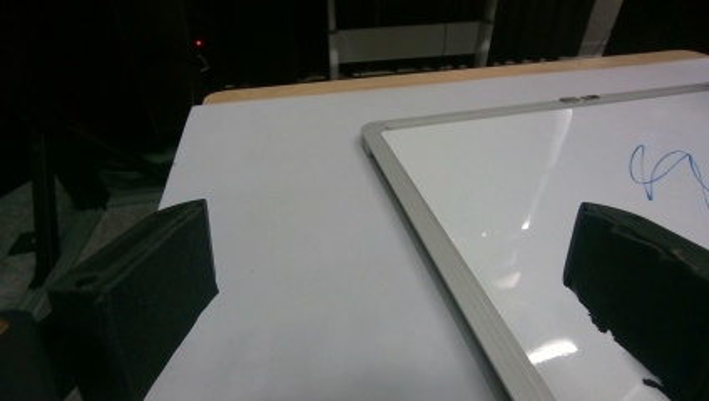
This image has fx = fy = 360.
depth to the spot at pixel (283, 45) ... 1775 mm
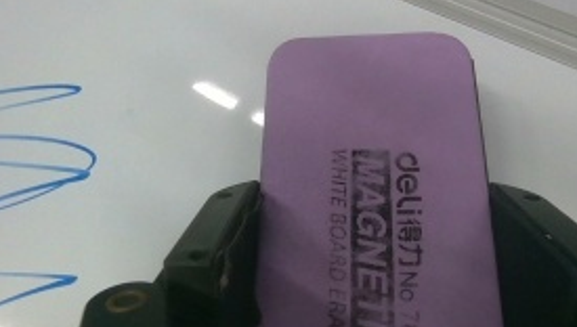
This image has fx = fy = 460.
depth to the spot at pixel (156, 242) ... 131 mm
